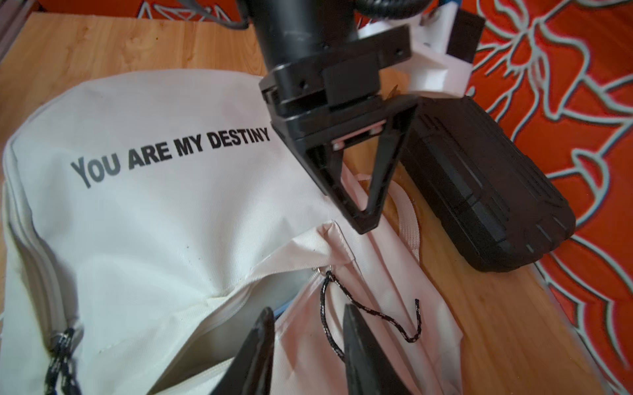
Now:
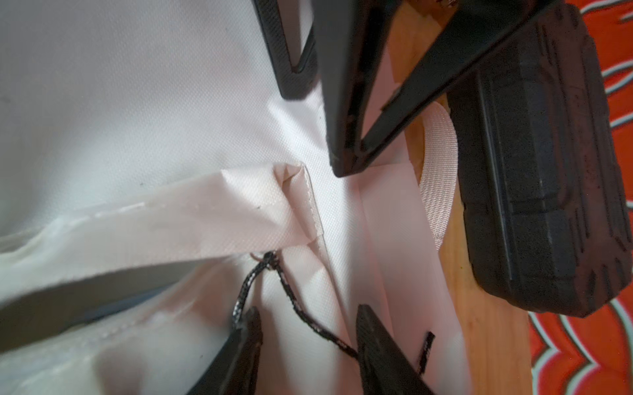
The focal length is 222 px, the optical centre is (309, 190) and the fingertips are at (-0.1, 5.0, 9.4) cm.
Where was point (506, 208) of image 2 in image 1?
[454, 212]
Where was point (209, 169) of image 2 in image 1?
[287, 239]
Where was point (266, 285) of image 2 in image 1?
[333, 290]
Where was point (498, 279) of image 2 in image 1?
[476, 257]
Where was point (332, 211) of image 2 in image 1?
[358, 247]
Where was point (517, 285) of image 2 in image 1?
[485, 256]
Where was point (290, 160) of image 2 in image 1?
[325, 221]
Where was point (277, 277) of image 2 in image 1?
[337, 285]
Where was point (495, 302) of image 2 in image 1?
[498, 277]
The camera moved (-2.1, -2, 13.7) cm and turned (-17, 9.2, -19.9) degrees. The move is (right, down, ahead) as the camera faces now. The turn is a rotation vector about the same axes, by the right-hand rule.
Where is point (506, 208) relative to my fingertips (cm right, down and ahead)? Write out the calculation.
In image 1: (454, 212)
Lens distortion: small
Corrected for the turn = (454, 212) rotated by (17, -9.2, 19.9) degrees = (403, 186)
Disparity in x = 403 − 506 = -103 px
Pixels from centre = 403 − 309 = 94 px
Depth = (focal length × move right − pixels from centre × move ahead) ÷ disparity = (222 × (-2.1) − 94 × 13.7) ÷ (-103) = (-466.2 − 1287.8) ÷ (-103) = -1754 ÷ (-103) = 17.0 cm
Right of the camera = (x − centre x) × depth ÷ focal length = (506 − 309) × 17.0 ÷ 222 = 15.1 cm
Down from the camera = (y − centre y) × depth ÷ focal length = (208 − 190) × 17.0 ÷ 222 = 1.4 cm
Offset = (right, down, depth) − fingertips = (15.1, 1.4, 17.0) − (-0.1, 5.0, 9.4) = (15.2, -3.6, 7.6) cm
Would closing now pinch that exact spot? no
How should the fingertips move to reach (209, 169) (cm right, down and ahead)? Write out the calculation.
In image 1: (287, 239)
Lens distortion: small, but non-square pixels can throw off triangulation
Depth ≈ 10.0 cm
Right of the camera = (x − centre x) × depth ÷ focal length = (209 − 309) × 10.0 ÷ 222 = -4.5 cm
Down from the camera = (y − centre y) × depth ÷ focal length = (169 − 190) × 10.0 ÷ 222 = -0.9 cm
Offset = (right, down, depth) − fingertips = (-4.5, -0.9, 10.0) − (-0.1, 5.0, 9.4) = (-4.4, -5.9, 0.6) cm
Would closing now pinch that exact spot? no
